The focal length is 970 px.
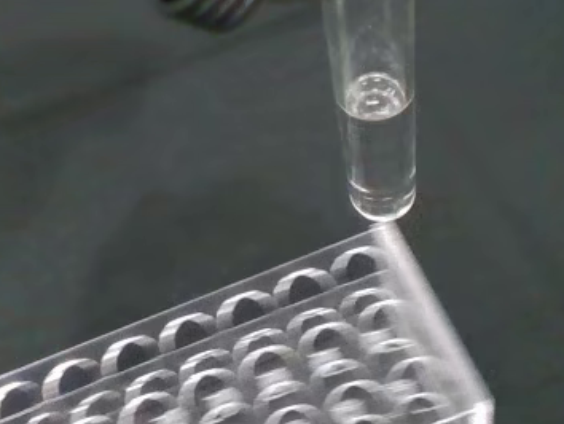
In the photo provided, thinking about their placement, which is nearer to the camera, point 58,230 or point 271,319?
point 271,319

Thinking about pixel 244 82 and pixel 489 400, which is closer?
pixel 489 400

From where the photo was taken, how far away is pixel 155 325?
38.0 centimetres

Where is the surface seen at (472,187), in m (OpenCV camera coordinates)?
(0.091, -0.012, 0.473)

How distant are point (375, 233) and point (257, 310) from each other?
2.76 inches

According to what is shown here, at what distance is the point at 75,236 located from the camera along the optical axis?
0.487 metres

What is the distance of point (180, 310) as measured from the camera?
38.4 cm

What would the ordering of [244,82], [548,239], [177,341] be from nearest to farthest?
[177,341] < [548,239] < [244,82]

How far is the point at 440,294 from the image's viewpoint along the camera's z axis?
1.464 ft

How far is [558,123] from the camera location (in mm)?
486

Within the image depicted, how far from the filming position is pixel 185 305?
1.254ft

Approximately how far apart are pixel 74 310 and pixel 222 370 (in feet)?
0.289

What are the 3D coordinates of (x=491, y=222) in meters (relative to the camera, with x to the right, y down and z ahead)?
(0.097, 0.005, 0.461)

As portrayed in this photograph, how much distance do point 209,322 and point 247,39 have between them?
0.652ft

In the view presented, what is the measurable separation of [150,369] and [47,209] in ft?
0.413

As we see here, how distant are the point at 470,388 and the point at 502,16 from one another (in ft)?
0.774

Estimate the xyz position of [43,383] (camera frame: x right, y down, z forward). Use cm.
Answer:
(-9.4, 6.8, 38.3)

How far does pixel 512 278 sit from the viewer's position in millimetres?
446

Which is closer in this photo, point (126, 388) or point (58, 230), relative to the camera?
point (126, 388)

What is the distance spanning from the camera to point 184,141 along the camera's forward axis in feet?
1.672

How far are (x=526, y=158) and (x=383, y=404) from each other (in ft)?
0.469

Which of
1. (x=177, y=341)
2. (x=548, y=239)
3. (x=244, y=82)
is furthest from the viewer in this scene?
(x=244, y=82)

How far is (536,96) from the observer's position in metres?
0.496
